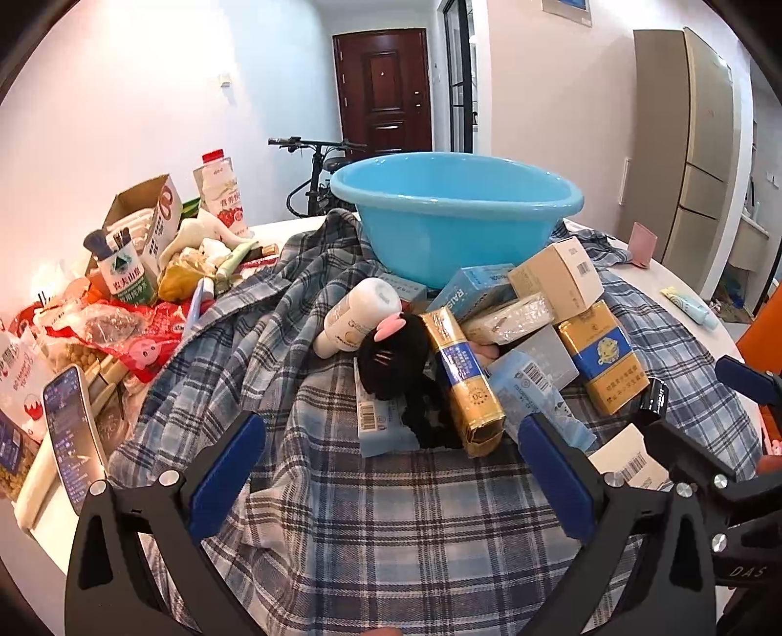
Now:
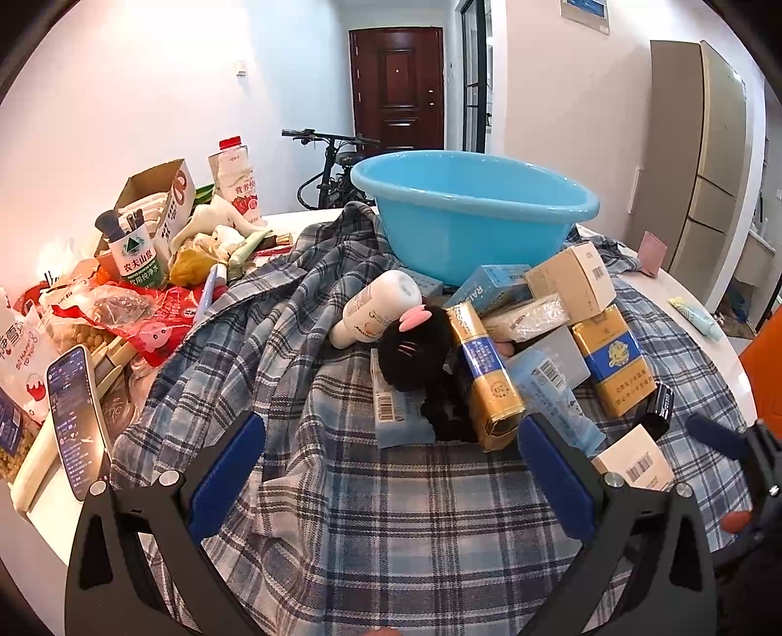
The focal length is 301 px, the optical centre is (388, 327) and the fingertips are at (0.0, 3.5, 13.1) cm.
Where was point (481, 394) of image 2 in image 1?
[459, 401]
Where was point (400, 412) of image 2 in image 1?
[382, 420]
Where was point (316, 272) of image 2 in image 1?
[300, 282]
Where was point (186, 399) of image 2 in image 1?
[176, 415]
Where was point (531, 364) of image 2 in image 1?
[514, 367]
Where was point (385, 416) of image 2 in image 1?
[368, 425]
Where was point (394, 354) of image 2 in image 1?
[371, 364]
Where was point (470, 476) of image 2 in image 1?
[457, 482]
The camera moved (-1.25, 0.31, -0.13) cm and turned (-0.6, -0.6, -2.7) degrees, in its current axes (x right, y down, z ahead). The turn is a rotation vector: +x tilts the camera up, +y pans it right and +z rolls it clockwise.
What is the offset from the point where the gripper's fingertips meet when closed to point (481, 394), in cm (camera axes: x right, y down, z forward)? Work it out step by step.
In image 1: (459, 401)
Lens distortion: too large to triangulate
Estimated depth ≈ 14.8 cm
Right of the camera ≈ 4.8 cm
Down from the camera ≈ 3.5 cm
From the fingertips = (right, down, depth) − fingertips = (4.8, 3.5, 14.8) − (0.0, 3.5, 13.1) = (4.8, 0.0, 1.7) cm
If I closed now, would that point be between the fingertips? no
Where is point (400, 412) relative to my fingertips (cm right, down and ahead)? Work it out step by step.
In image 1: (382, 420)
Lens distortion: too large to triangulate
Estimated depth ≈ 19.1 cm
Right of the camera ≈ 0.8 cm
Down from the camera ≈ 5.6 cm
From the fingertips = (right, down, depth) − fingertips = (0.8, 5.6, 19.1) − (0.0, 3.5, 13.1) = (0.8, 2.1, 6.0) cm
If I closed now, would that point be between the fingertips? no
